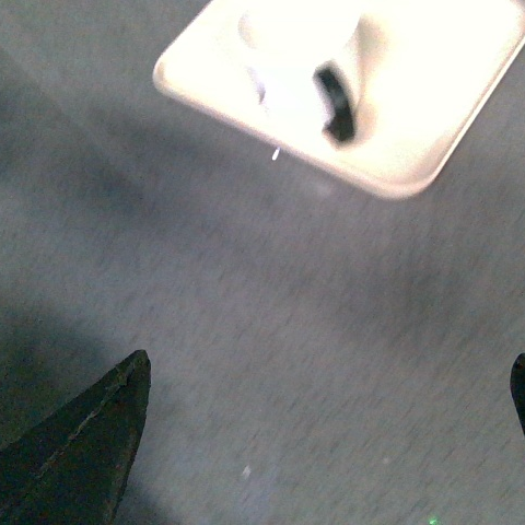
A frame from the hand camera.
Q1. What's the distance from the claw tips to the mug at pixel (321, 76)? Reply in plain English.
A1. Measured from the fingertips, the mug at pixel (321, 76) is 0.255 m away.

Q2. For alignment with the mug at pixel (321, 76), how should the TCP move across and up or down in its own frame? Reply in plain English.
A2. Aligning the claw with the mug at pixel (321, 76) in the gripper frame takes 0.009 m right and 0.034 m up.

